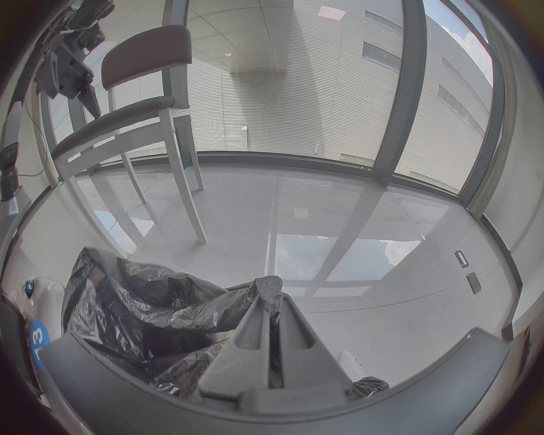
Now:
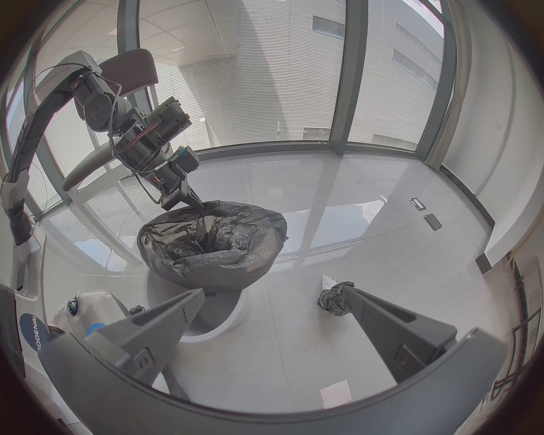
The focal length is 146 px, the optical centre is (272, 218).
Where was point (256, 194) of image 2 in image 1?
[280, 214]
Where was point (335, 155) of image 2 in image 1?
[378, 184]
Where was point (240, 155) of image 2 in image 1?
[271, 165]
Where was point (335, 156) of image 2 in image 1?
[377, 186]
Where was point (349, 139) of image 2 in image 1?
[396, 171]
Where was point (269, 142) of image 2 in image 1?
[307, 157]
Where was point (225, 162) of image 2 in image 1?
[253, 170]
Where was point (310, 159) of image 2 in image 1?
[351, 184]
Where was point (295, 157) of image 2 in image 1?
[334, 179]
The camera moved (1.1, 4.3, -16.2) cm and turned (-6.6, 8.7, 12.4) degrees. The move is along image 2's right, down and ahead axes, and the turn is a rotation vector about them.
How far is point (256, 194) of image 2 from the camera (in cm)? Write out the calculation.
In image 1: (280, 214)
Lens distortion: small
With the camera's turn undone = (280, 214) rotated by (6.6, -8.7, -12.4) degrees = (255, 198)
Shift in y = 198 - 194 = 4 px, too small to triangulate
Depth ≈ 74.1 cm
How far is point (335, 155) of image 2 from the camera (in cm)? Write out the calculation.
In image 1: (378, 184)
Lens distortion: too large to triangulate
Depth ≈ 106.9 cm
